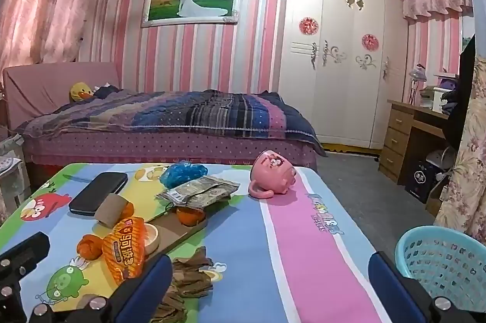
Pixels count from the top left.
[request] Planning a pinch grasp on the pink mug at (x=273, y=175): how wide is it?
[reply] roughly 83 millimetres
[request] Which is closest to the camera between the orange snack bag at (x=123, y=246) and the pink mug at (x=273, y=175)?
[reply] the orange snack bag
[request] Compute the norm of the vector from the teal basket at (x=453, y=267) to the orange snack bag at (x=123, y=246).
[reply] roughly 586 millimetres
